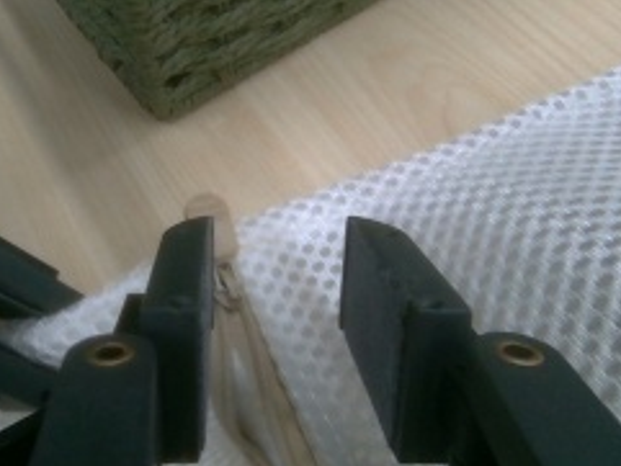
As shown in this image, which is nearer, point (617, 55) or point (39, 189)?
point (39, 189)

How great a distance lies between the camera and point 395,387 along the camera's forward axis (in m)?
0.079

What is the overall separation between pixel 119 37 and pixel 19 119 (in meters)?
0.057

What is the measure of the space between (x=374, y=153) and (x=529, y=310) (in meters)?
0.089

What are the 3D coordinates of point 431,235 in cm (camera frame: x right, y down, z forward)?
(3.3, 0.1, 16.2)

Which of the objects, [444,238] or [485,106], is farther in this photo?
[485,106]

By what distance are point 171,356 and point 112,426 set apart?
0.018 metres

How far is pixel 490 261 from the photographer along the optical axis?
146mm

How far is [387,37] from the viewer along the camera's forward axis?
0.228m

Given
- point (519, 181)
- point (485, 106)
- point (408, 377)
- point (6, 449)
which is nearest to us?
point (6, 449)

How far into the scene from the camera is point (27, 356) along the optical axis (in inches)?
4.44

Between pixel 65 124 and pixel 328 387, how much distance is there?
0.472ft

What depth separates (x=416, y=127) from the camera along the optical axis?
0.692 ft

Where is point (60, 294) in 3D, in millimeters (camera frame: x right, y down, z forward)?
(-57, 14, 122)

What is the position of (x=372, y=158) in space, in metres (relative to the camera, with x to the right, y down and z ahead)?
(0.021, -0.027, 0.204)

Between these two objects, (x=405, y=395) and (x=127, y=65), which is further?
(x=127, y=65)

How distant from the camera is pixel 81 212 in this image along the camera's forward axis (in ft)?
0.612

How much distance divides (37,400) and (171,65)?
0.375 ft

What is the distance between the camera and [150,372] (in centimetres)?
6.3

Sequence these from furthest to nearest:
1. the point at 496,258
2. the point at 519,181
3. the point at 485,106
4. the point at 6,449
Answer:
the point at 485,106 > the point at 519,181 > the point at 496,258 > the point at 6,449

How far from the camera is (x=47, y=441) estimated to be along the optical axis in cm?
5.1

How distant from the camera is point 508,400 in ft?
0.212
